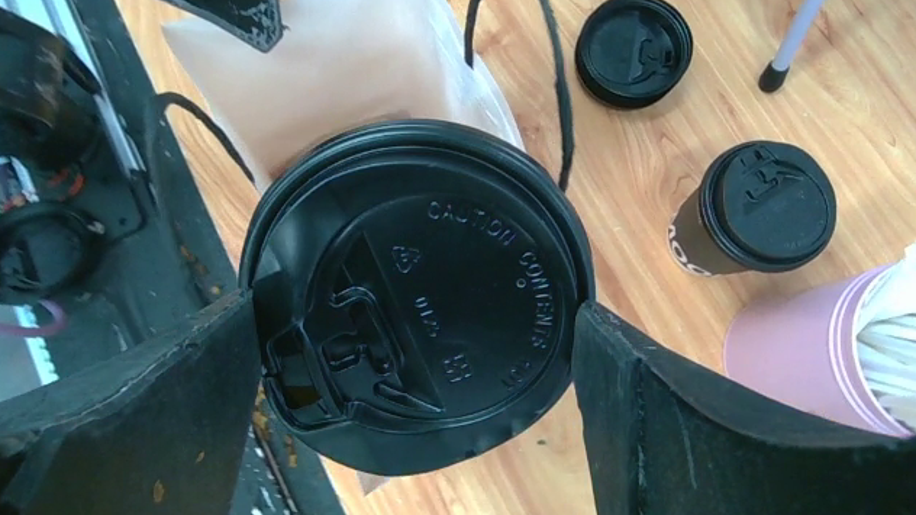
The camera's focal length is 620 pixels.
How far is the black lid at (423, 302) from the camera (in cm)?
14.7
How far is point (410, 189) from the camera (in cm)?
13.5
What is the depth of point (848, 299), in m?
0.36
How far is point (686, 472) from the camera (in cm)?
7.7
